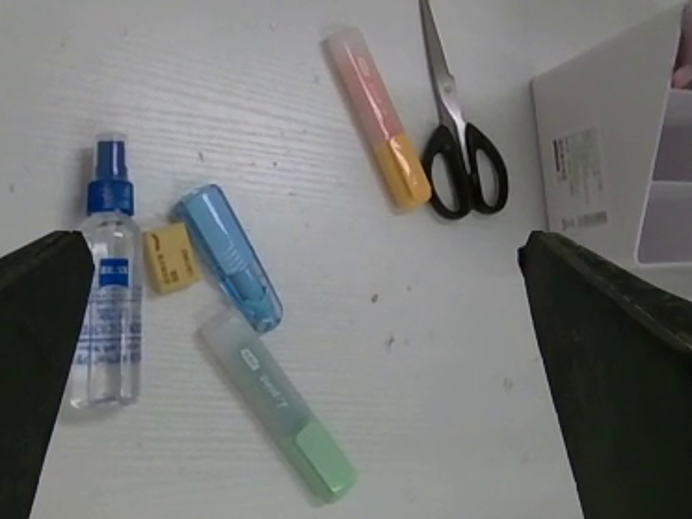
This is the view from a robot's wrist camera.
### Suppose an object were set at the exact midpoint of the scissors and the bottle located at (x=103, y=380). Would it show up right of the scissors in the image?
no

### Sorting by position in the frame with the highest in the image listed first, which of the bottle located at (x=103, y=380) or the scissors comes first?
the scissors

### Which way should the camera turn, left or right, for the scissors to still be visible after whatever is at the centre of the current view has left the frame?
right

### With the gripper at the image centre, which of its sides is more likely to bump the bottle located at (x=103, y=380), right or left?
left

